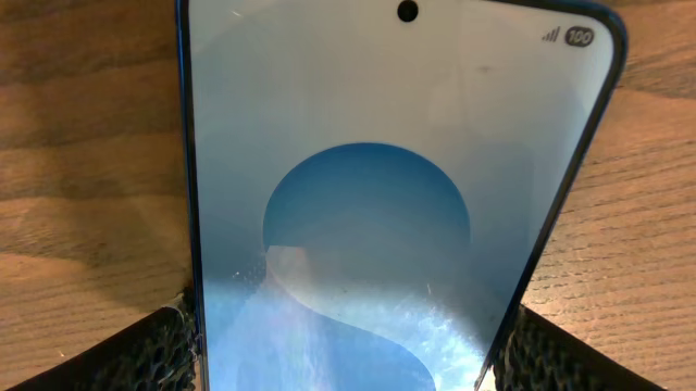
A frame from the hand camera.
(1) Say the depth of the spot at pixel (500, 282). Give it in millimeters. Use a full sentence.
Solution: Seen from the camera, the spot at pixel (500, 282) lies at a depth of 80 millimeters.
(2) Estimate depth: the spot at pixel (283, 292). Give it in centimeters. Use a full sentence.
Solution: The spot at pixel (283, 292) appears at a camera distance of 8.1 centimeters.
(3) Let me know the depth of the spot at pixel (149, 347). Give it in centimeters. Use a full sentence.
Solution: Along the camera's viewing axis, the spot at pixel (149, 347) is 7.5 centimeters out.
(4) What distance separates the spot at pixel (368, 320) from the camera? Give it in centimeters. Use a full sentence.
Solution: The distance between the lens and the spot at pixel (368, 320) is 8.4 centimeters.
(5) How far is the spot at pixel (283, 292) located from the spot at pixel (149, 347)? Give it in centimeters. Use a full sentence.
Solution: As the crow flies, the spot at pixel (283, 292) to the spot at pixel (149, 347) is 3.0 centimeters.
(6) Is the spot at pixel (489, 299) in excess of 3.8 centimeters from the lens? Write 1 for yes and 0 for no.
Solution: 1
